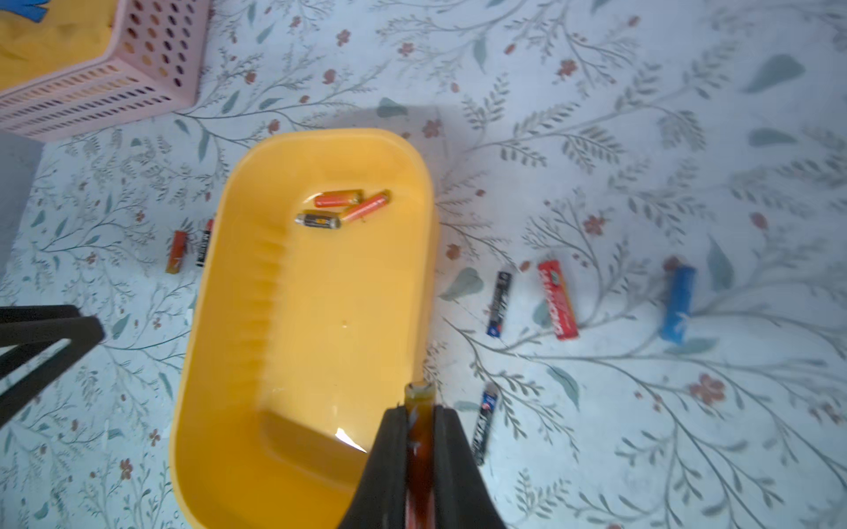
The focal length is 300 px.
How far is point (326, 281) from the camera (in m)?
0.26
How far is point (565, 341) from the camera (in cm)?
19.2
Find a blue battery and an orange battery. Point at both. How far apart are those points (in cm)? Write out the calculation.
Blue battery: at (677, 316), depth ≈ 17.1 cm
Orange battery: at (178, 248), depth ≈ 31.4 cm
Offset across the image ≈ 40.9 cm
Depth offset = 31.4 - 17.1 = 14.3 cm
Distance = √(offset across the image² + depth offset²) = √(40.9² + 14.3²) = 43.3 cm
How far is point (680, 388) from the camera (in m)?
0.17
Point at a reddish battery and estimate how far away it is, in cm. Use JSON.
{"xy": [563, 318], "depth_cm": 18.6}
